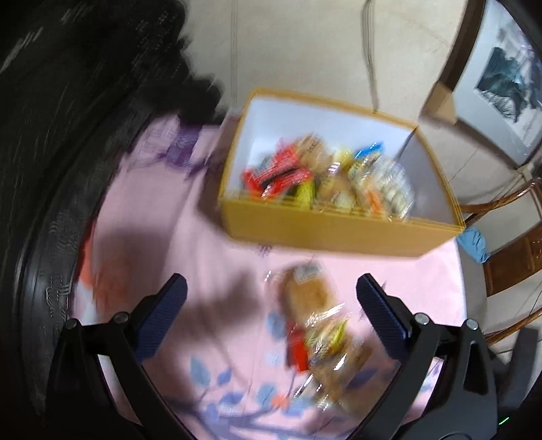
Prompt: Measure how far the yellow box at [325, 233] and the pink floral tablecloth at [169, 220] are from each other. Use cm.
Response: Around 23.2 cm

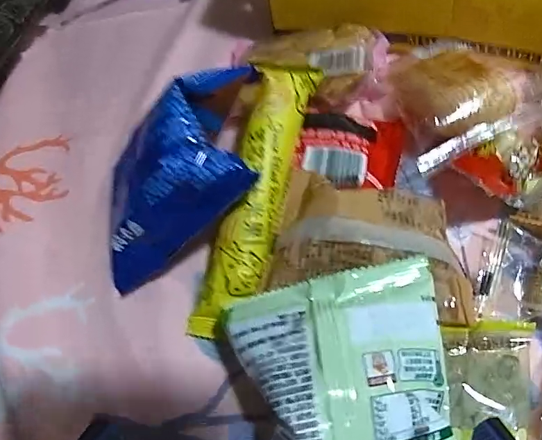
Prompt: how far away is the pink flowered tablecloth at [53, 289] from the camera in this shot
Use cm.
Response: Around 21.5 cm

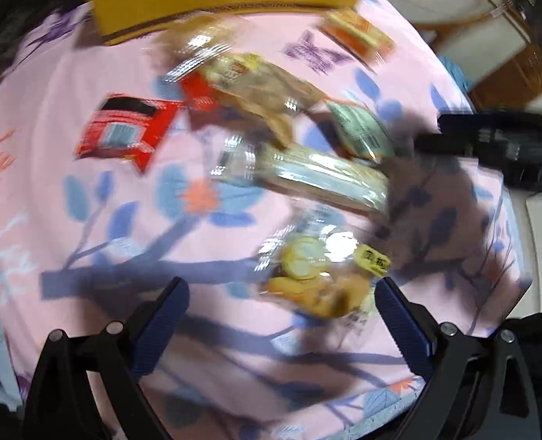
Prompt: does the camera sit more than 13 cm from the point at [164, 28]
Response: Yes

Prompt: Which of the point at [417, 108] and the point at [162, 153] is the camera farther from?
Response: The point at [417, 108]

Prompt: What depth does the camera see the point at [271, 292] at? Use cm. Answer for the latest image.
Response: Around 14.0 cm

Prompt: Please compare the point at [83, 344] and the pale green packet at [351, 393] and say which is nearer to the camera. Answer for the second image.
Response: The pale green packet at [351, 393]

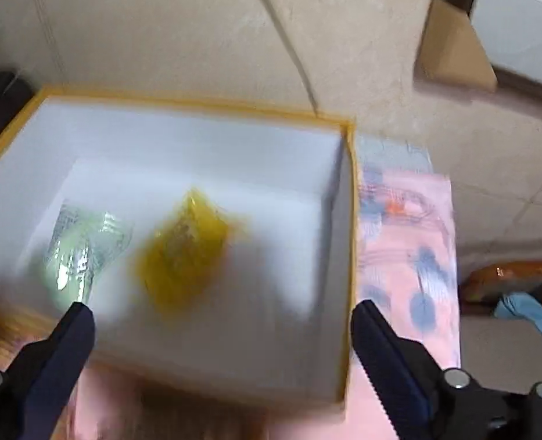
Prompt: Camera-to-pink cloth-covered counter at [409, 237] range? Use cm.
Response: Around 37.3 cm

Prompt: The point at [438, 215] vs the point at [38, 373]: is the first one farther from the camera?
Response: Yes

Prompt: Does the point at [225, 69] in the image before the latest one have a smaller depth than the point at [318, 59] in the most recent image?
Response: Yes

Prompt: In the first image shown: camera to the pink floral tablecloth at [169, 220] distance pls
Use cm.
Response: Around 30.1 cm

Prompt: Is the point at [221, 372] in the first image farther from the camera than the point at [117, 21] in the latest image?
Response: No

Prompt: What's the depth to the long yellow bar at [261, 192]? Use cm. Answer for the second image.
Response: Around 18.6 cm

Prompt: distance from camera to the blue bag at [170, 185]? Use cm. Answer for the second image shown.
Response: Around 17.5 cm

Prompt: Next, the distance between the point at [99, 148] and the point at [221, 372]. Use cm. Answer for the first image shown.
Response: Around 39.1 cm

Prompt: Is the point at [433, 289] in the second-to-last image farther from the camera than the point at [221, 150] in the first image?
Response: No

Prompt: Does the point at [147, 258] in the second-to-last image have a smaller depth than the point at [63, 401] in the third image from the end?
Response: Yes

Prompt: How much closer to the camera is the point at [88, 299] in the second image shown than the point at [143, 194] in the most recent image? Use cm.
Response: 16.9 cm

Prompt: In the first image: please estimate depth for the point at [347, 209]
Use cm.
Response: Around 25.2 cm

